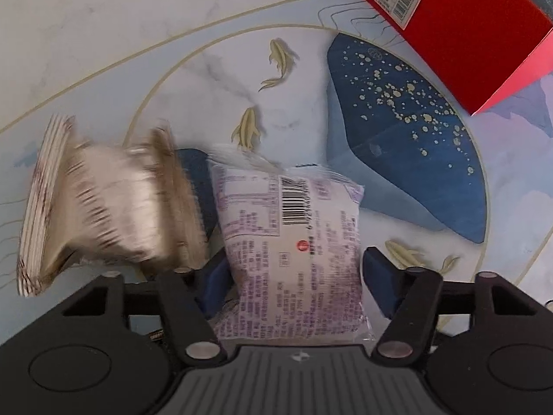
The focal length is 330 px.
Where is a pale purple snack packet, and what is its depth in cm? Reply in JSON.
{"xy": [292, 238], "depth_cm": 13.0}
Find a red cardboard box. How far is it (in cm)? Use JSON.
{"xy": [456, 20], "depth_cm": 20.3}
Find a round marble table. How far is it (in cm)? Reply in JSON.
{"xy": [128, 15], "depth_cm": 22.8}
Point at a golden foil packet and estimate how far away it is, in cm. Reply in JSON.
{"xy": [106, 204], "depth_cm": 12.5}
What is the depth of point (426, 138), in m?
0.220
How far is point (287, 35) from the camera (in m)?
0.240
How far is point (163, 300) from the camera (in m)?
0.079
